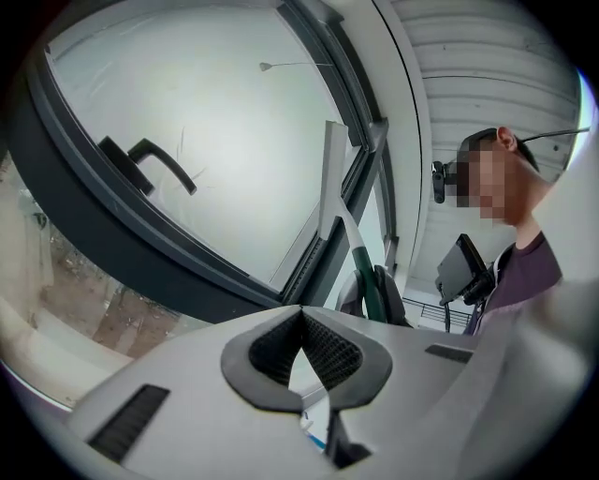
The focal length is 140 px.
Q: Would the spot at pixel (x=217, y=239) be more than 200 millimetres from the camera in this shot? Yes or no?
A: yes
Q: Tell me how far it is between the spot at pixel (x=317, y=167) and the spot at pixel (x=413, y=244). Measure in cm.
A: ~230.9 centimetres
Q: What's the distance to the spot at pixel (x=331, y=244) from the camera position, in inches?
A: ~15.9 inches
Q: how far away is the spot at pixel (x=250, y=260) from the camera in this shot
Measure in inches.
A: ~13.4 inches
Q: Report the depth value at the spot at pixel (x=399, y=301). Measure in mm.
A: ~136 millimetres
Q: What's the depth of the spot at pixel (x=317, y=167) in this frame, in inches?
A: ~18.9 inches
